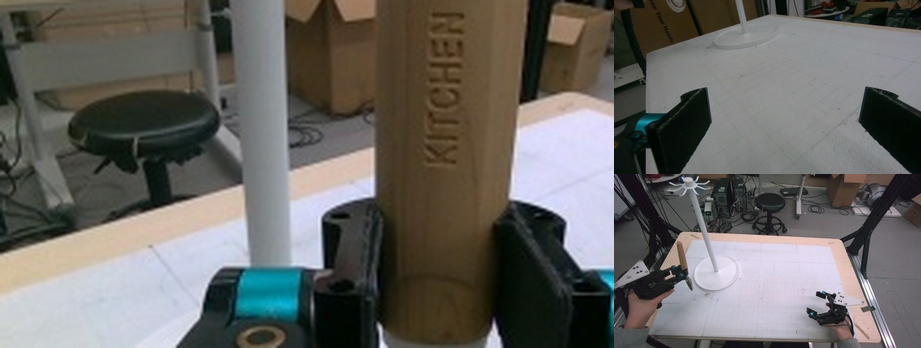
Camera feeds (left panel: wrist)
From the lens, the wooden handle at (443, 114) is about 9.0 cm away.
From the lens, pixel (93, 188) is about 188.2 cm away.
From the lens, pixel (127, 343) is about 36.1 cm away.
